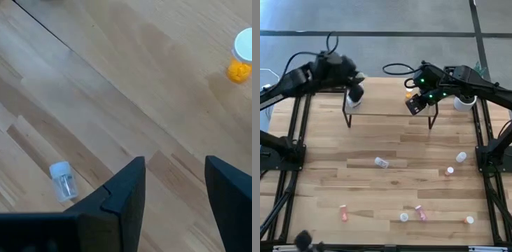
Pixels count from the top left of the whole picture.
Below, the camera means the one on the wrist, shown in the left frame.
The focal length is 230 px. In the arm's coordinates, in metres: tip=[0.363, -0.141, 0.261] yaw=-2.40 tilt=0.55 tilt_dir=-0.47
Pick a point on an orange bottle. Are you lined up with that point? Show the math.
Orange bottle: pixel (247, 56)
Spot straight below the gripper: (197, 162)
Gap right in the image: about 0.046 m
Gap up in the image: about 0.078 m
Image right, in the arm's axes = (cos(yaw), sin(yaw)) = (cos(-2.40), sin(-2.40)) = (-0.737, -0.675)
Image up, in the arm's axes = (-sin(yaw), cos(yaw)) = (0.675, -0.737)
Move = gap right * image right + gap up * image up = 0.046 * (-0.737, -0.675) + 0.078 * (0.675, -0.737) = (0.019, -0.089) m
Target = tip + move = (0.363, -0.141) + (0.019, -0.089) = (0.382, -0.230) m
Length of the move = sqrt(0.019^2 + (-0.089)^2) = 0.091 m
Lined up (within 0.02 m)? 0.091 >= 0.02, so no
